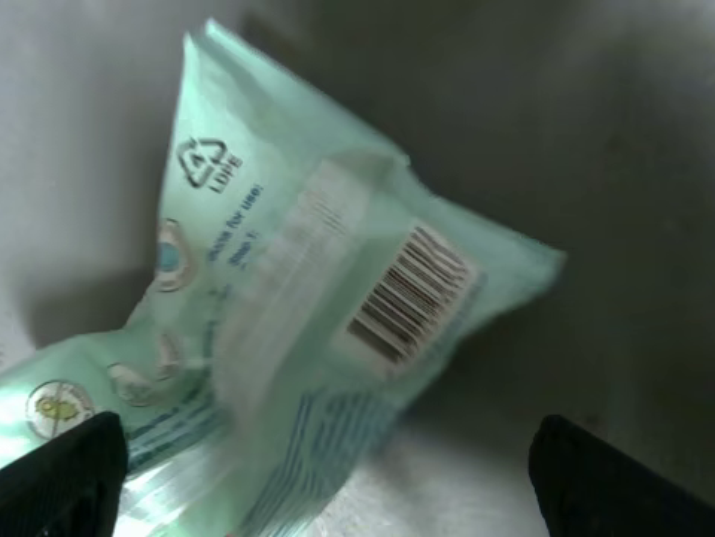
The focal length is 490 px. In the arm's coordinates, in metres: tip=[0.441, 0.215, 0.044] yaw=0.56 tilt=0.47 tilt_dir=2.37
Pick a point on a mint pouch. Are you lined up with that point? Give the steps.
Mint pouch: at (332, 275)
Spot straight below the gripper: (320, 441)
Gap right in the image ≈ 0.002 m
Gap up in the image ≈ 0.033 m
Image right, in the arm's axes = (cos(yaw), sin(yaw)) = (cos(0.56), sin(0.56)) = (0.847, 0.531)
Image up, in the arm's axes = (-sin(yaw), cos(yaw)) = (-0.531, 0.847)
Move = gap right × image right + gap up × image up = 0.002 × (0.847, 0.531) + 0.033 × (-0.531, 0.847) = (-0.016, 0.029) m
Target = tip + move = (0.441, 0.215) + (-0.016, 0.029) = (0.425, 0.244) m
Distance to move = √((-0.016)² + 0.029²) = 0.033 m
Lined up (within 0.02 m)? 0.033 ≥ 0.02, so no
